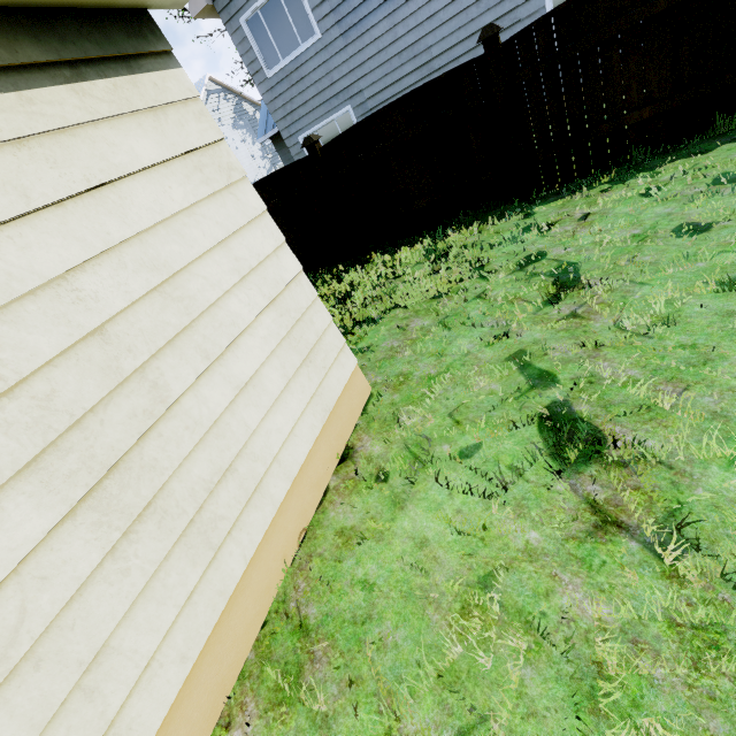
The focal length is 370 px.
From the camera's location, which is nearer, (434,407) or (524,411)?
(524,411)

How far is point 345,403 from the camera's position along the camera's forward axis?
10.7ft

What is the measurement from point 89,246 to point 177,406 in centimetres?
86

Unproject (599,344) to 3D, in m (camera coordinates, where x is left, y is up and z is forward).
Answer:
(-1.73, 0.18, 2.75)

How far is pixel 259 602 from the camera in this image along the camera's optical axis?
2.26 m

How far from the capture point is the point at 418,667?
5.48 feet

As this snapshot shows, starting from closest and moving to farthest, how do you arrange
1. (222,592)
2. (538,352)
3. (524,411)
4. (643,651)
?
(643,651) → (222,592) → (524,411) → (538,352)

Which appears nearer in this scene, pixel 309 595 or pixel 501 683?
pixel 501 683

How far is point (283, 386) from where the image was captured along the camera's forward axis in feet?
8.62

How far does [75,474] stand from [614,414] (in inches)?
108

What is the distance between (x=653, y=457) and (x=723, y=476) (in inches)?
10.9

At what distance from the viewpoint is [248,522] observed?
7.38 feet

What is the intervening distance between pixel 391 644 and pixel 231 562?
98 cm

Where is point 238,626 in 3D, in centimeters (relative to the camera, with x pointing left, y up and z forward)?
(75, -149, 212)

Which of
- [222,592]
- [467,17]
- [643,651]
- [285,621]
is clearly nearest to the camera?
[643,651]

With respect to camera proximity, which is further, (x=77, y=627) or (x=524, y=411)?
(x=524, y=411)

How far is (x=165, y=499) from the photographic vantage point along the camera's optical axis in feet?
6.09

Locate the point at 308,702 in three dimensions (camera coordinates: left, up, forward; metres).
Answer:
(0.29, -1.64, 1.80)

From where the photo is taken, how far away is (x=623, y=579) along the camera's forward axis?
1.60m

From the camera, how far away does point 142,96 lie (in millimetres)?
2023

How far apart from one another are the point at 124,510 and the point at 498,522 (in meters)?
1.91

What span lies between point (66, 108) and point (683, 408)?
3.55 m

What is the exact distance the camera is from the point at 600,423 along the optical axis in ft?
7.39
